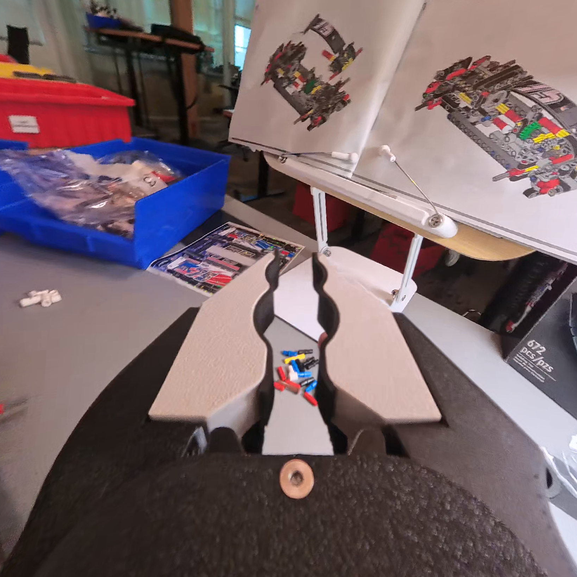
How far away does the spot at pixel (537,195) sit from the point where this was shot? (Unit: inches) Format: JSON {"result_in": 7.8}
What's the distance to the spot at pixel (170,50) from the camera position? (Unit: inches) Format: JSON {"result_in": 103.3}
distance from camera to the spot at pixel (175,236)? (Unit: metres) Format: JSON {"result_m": 0.449}
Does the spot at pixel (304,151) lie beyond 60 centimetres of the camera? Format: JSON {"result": false}
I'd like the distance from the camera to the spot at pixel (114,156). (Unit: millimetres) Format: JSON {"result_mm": 499}
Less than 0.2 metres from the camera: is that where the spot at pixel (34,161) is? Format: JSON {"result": false}
